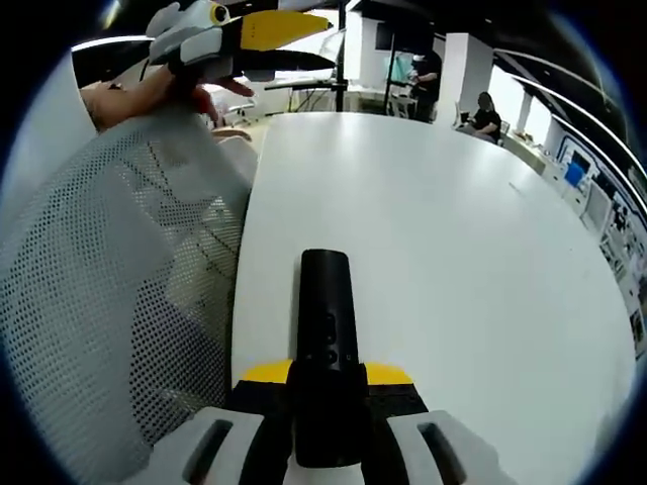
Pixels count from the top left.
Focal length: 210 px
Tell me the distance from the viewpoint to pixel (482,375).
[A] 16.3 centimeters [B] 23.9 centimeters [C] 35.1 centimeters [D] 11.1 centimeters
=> [D] 11.1 centimeters
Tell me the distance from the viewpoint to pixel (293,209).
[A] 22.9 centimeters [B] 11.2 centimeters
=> [A] 22.9 centimeters
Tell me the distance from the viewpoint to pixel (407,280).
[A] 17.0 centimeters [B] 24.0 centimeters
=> [A] 17.0 centimeters
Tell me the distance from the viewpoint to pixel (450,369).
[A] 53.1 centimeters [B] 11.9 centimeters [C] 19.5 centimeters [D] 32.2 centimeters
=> [B] 11.9 centimeters
